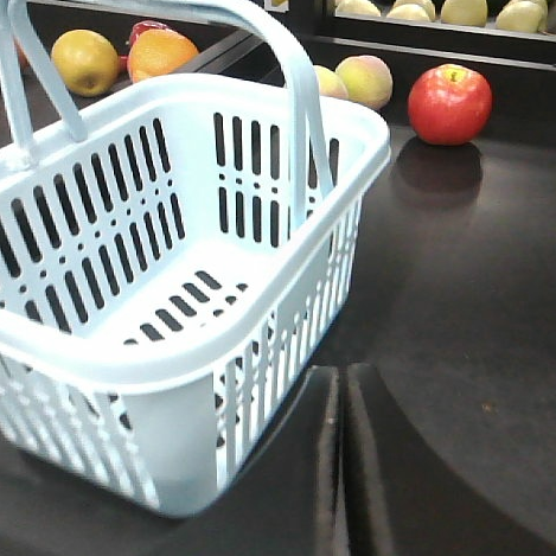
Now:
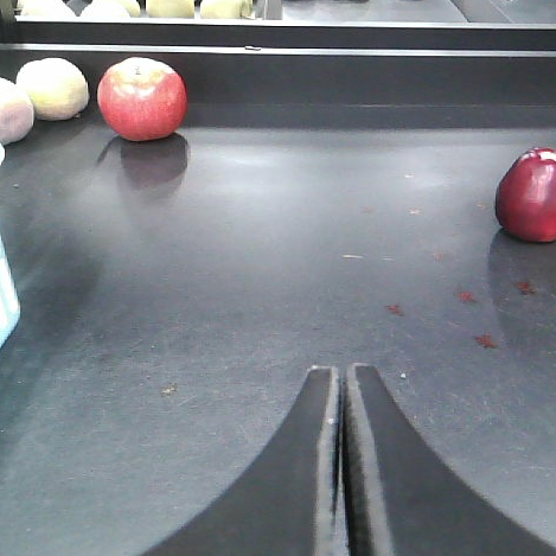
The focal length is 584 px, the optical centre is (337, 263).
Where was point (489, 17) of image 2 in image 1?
out of view
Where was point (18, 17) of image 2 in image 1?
[335, 12]
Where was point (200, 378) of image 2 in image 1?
[518, 404]
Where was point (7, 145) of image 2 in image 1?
hidden
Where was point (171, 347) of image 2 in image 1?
[484, 363]
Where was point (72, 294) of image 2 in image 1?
[386, 285]
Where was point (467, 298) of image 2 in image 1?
out of view
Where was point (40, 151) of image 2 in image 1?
hidden
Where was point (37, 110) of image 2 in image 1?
hidden
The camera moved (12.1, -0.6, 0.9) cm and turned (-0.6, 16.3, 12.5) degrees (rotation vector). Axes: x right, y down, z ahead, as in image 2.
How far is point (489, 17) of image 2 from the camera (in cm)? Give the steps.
Match in image 1: out of view, so can't triangulate
Depth by eye ≈ 107.1 cm
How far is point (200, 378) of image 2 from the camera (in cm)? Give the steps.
Match in image 1: (518, 404)
Lens distortion: small
Without the rotation = (518, 404) rotated by (0.6, -16.3, -12.5) degrees = (371, 368)
Shift in x = 371 - 200 = 171 px
Pixels from centre = 371 - 337 = 34 px
Depth = (focal length × move right - pixels from centre × move ahead) / shift = (584 × 12.1 - 34 × 0.9) / 171 = (7066.4 - 30.6) / 171 = 7035.8 / 171 = 41.1 cm
